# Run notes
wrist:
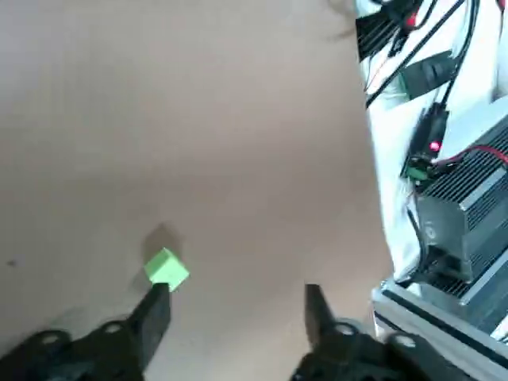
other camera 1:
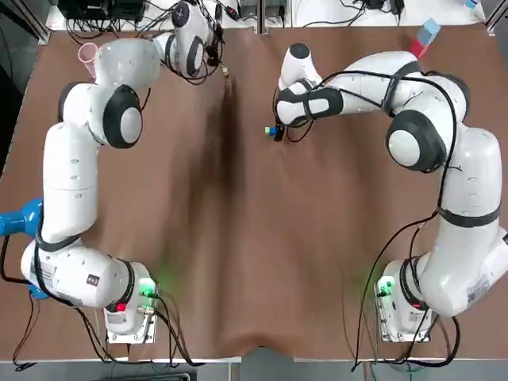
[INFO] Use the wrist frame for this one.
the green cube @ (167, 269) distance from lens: 0.195 m
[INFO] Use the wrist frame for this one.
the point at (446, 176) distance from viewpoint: 0.364 m
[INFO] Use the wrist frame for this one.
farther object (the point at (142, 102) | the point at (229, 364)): The point at (229, 364)
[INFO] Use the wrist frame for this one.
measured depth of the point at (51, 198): 0.178 m
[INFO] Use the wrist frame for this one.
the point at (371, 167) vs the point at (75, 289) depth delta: 0.116 m
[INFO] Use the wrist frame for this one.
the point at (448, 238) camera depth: 0.353 m
